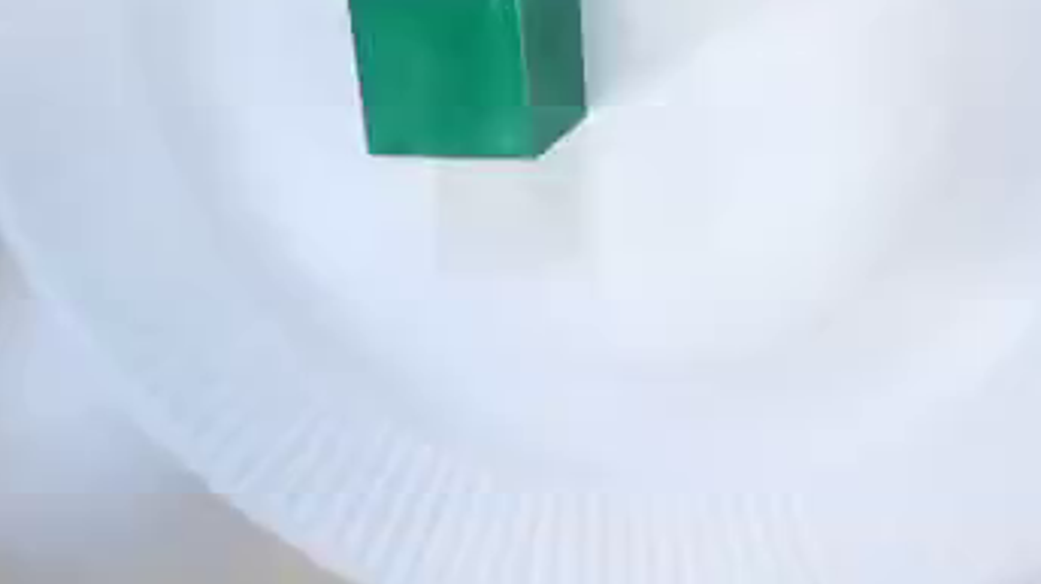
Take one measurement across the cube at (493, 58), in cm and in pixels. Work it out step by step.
Actual size ≈ 3.0 cm
Opposite edges: (354, 62), (581, 56)
Size in pixels = √((581 − 354)² + (62 − 56)²) = 227 px
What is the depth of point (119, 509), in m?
0.206
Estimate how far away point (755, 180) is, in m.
0.144
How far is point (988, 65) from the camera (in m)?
0.131
